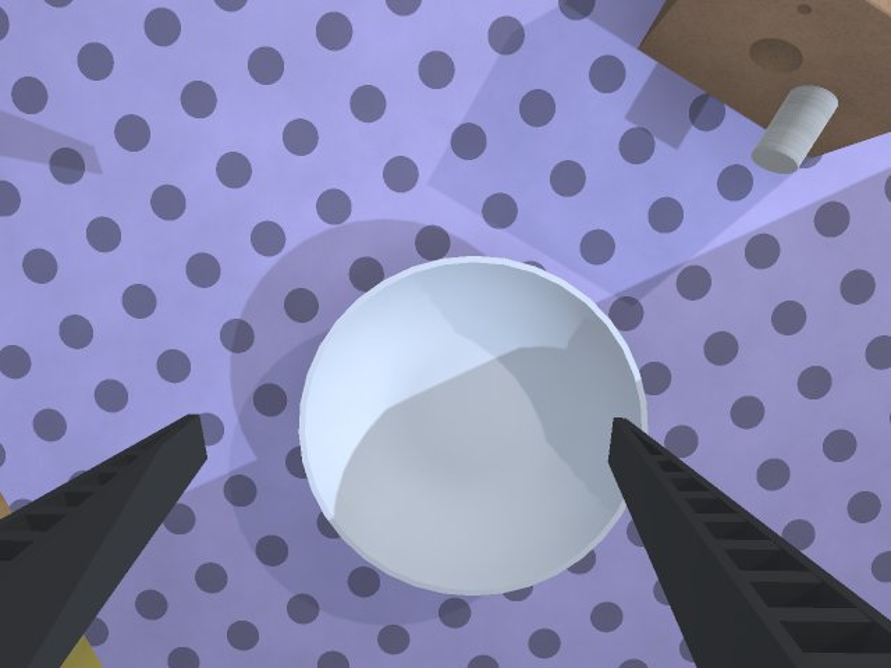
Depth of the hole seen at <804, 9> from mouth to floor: 0.3 centimeters
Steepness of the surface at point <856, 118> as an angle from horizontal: 90 degrees
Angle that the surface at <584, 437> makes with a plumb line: 54 degrees
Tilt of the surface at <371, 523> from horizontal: 54 degrees
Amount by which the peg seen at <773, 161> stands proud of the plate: 3.2 centimeters
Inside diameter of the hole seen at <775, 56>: 2.2 centimeters
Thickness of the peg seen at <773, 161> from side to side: 2.1 centimeters
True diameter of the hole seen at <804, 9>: 0.5 centimeters
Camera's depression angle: 84 degrees
